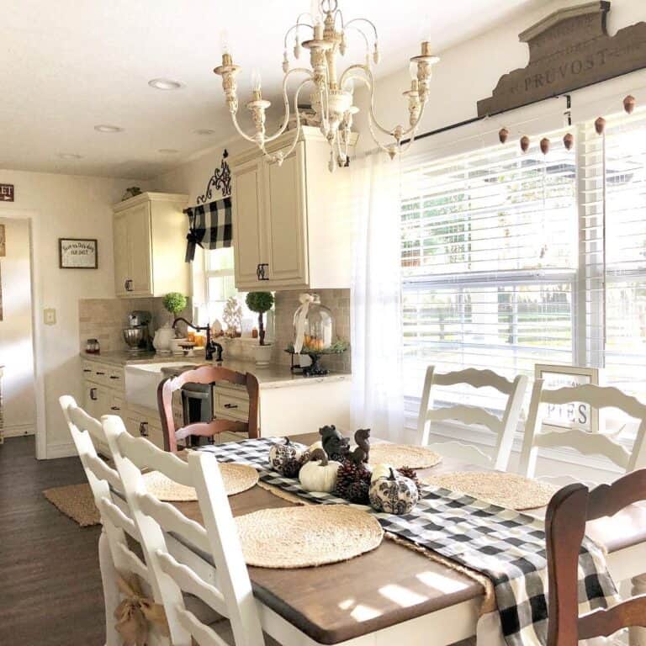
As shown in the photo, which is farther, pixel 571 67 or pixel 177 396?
pixel 177 396

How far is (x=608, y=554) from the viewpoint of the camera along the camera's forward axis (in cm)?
145

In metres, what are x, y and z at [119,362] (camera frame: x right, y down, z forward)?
(-1.59, 0.30, 5.27)

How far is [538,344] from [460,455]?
0.73 metres

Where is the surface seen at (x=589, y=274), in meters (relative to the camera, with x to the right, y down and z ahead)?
(1.04, -0.19, 2.64)

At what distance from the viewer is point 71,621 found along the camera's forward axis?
2863 mm

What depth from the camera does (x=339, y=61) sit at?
11.0 ft

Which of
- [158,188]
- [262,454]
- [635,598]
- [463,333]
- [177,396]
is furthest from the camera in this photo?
[158,188]

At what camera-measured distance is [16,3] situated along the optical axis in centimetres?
262

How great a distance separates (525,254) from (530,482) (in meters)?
1.30

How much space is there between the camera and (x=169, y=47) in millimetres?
3086

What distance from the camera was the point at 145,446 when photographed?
1369mm

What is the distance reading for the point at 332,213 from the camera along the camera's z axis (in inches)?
147

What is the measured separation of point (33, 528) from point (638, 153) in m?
3.78

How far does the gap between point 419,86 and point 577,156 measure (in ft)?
3.64

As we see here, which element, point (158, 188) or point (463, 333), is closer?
point (463, 333)

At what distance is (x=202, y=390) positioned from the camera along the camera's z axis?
4074 mm

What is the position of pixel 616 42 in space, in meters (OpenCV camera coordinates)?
(1.06, -1.01, 2.45)

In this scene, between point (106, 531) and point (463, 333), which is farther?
point (463, 333)

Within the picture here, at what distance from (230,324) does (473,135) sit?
2.62 meters

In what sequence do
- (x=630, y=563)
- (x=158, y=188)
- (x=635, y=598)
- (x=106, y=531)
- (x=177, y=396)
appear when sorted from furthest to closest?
(x=158, y=188)
(x=177, y=396)
(x=106, y=531)
(x=630, y=563)
(x=635, y=598)

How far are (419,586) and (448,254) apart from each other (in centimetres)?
228

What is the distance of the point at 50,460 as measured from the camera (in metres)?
5.88
